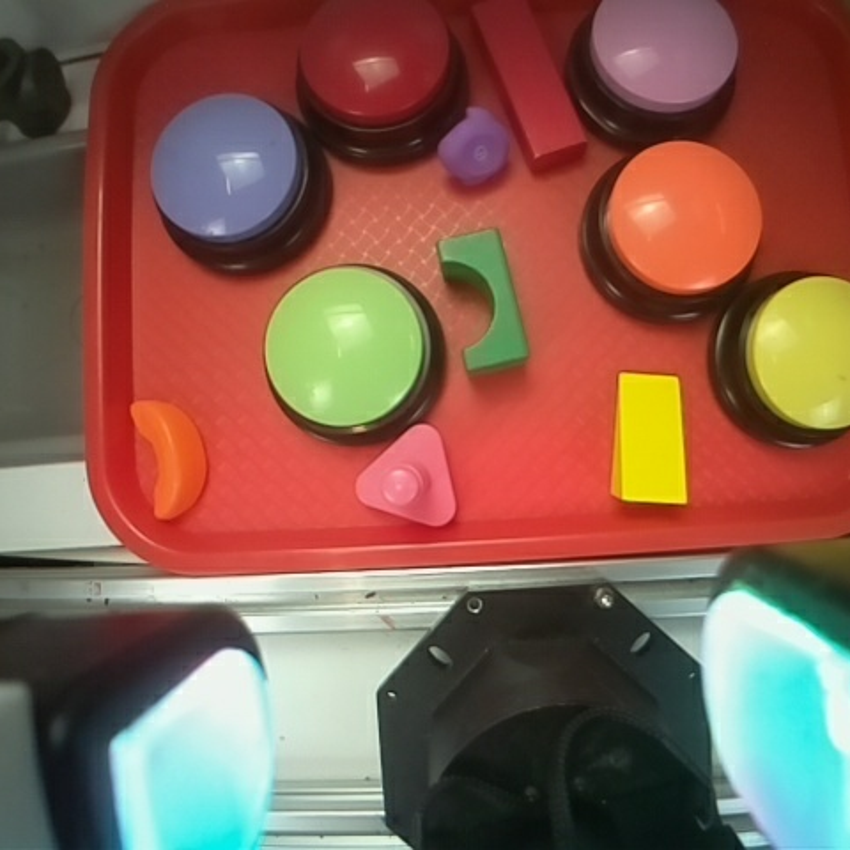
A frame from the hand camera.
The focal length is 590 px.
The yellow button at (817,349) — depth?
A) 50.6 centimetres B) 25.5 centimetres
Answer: B
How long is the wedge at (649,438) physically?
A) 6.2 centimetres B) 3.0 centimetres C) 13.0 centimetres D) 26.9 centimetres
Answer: A
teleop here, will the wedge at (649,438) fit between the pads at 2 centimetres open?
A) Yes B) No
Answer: B
